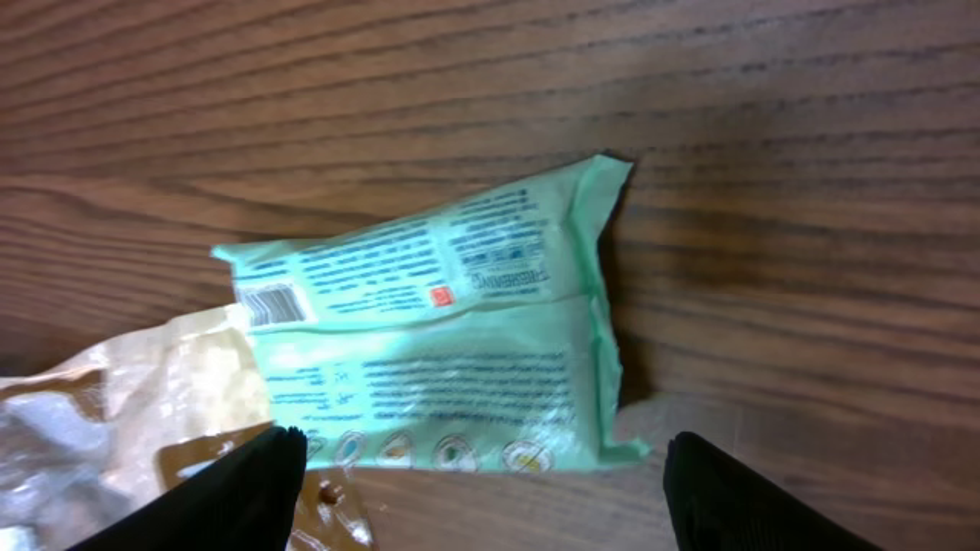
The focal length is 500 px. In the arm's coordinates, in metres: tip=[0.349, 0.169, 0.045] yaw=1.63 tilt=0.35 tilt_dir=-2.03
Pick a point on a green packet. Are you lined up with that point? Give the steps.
Green packet: pixel (434, 343)
Going straight down, the gripper lands at: (522, 385)
Offset right in the image ≈ -0.025 m
Offset up in the image ≈ 0.006 m
Image right, in the arm's axes = (cos(yaw), sin(yaw)) = (cos(1.63), sin(1.63)) = (-0.059, 0.998)
Image up, in the arm's axes = (-sin(yaw), cos(yaw)) = (-0.998, -0.059)
Move = offset right × image right + offset up × image up = -0.025 × (-0.059, 0.998) + 0.006 × (-0.998, -0.059) = (-0.005, -0.025) m
Target = tip + move = (0.349, 0.169) + (-0.005, -0.025) = (0.344, 0.144) m
Distance to move = √((-0.005)² + (-0.025)²) = 0.025 m
Lined up (within 0.02 m)? 0.025 ≥ 0.02, so no
